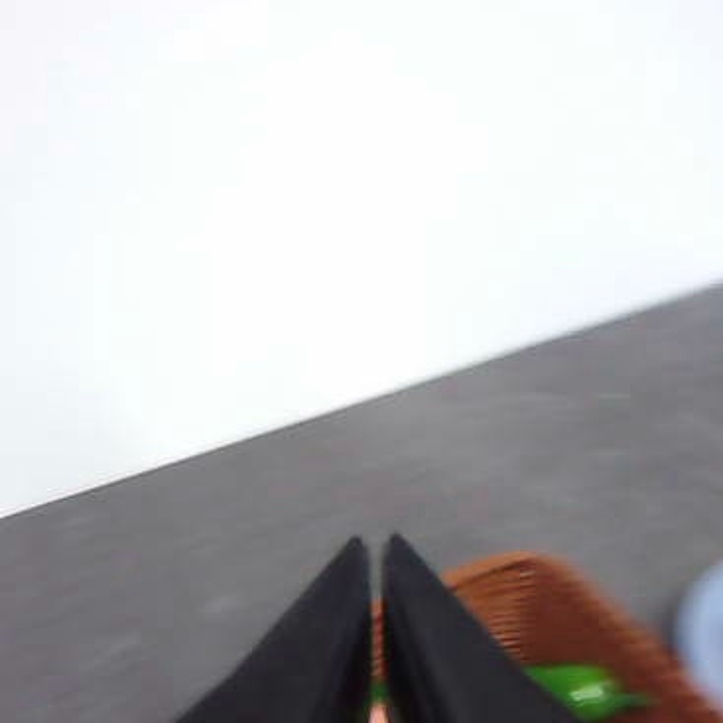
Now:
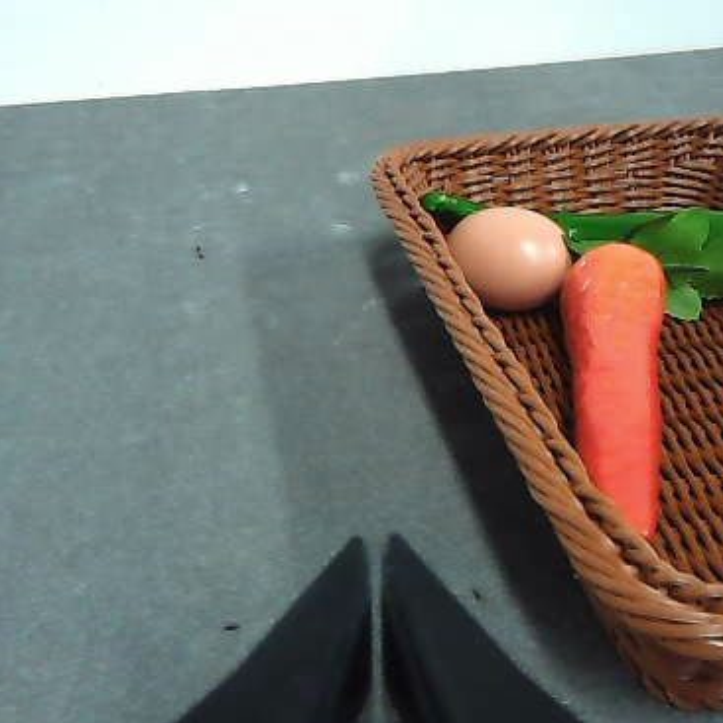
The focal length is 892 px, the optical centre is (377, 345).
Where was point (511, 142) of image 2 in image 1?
hidden
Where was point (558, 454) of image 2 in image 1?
out of view
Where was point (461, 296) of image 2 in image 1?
out of view
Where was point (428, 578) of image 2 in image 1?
on the gripper
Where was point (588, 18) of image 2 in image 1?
[395, 359]
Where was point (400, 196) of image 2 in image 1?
out of view
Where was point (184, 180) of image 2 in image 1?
[66, 646]
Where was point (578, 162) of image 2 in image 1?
hidden
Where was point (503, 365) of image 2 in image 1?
out of view
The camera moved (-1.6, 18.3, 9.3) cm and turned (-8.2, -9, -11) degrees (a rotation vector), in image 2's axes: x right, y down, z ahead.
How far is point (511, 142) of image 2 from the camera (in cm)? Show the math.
Same point in image 1: hidden, so can't triangulate
Depth by eye: about 43.6 cm
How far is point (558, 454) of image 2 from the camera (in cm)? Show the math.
Same point in image 1: out of view, so can't triangulate
Depth by eye: about 23.0 cm
